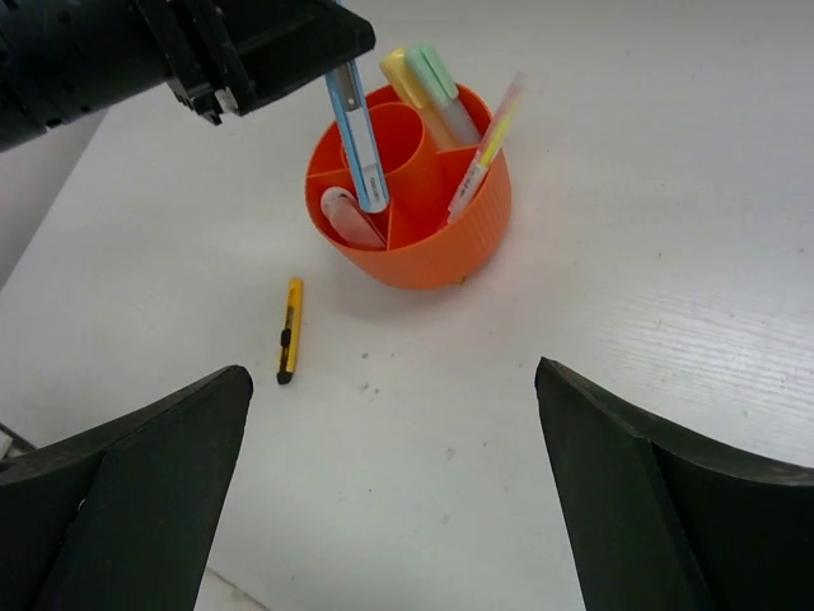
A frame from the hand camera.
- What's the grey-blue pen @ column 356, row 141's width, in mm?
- 18 millimeters
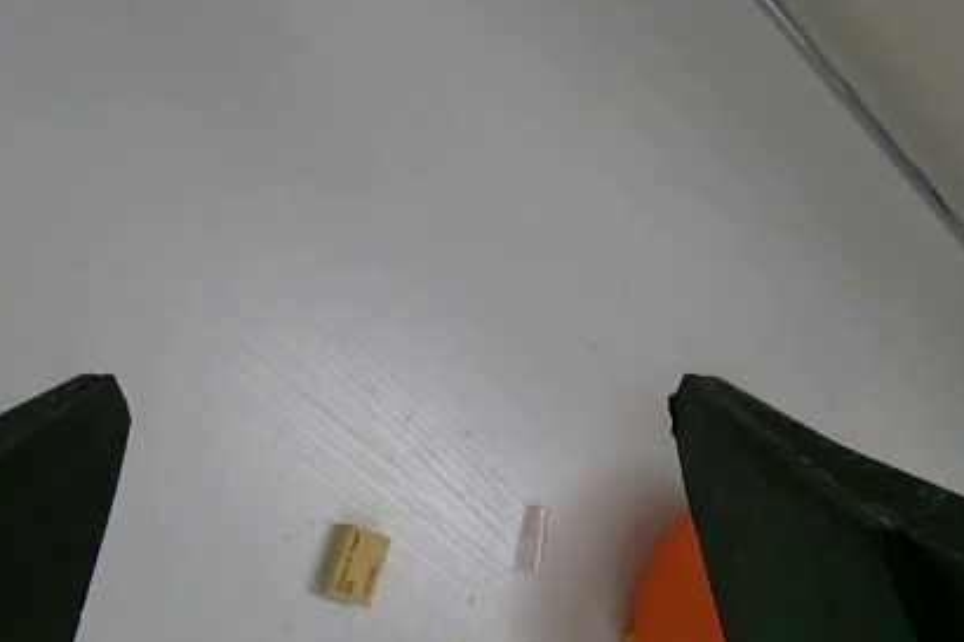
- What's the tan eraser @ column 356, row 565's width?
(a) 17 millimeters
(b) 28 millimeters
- (b) 28 millimeters
